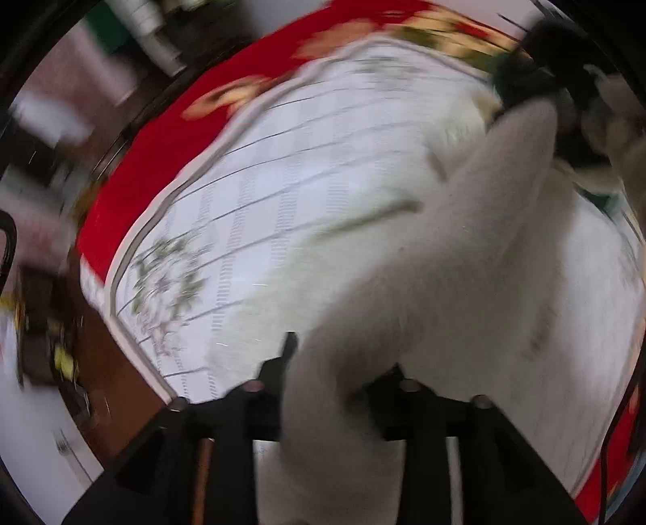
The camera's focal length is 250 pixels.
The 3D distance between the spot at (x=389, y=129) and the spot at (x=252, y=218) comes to 21.4 centimetres.
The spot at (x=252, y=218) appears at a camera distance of 26.2 centimetres.
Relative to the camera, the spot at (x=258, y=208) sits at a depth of 26.5 centimetres.
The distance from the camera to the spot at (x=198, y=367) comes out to 23.9 centimetres.
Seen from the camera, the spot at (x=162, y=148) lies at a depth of 32.1 centimetres.
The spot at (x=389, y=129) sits 29.4 centimetres from the camera.
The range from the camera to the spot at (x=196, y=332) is 24.7 centimetres.
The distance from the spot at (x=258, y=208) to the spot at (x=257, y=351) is 15.1 centimetres.
